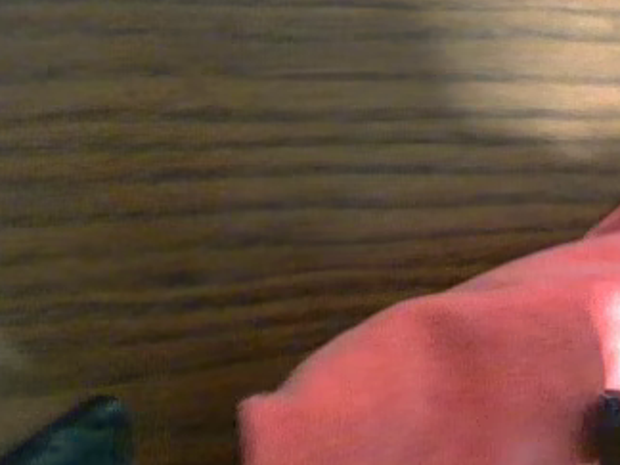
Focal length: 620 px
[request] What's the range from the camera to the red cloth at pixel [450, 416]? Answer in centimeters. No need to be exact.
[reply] I'd say 9 centimeters.
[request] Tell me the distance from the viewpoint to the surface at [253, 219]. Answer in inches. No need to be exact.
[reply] Roughly 4 inches from the viewpoint.
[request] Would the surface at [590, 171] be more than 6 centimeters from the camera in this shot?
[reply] Yes
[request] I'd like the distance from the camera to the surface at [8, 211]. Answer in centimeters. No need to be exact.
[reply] That's 10 centimeters.
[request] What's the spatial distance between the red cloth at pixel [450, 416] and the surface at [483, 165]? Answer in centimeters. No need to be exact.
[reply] The distance is about 5 centimeters.
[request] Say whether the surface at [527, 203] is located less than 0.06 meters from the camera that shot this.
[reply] No
